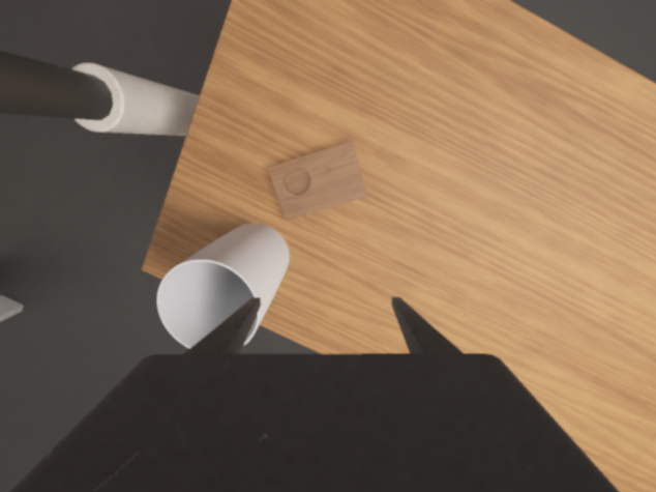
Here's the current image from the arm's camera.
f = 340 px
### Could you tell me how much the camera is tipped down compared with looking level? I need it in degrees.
about 73°

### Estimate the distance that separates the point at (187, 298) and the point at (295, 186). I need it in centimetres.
about 21.8cm

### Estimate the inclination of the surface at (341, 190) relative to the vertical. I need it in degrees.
about 90°

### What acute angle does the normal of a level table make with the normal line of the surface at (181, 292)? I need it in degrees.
about 90°

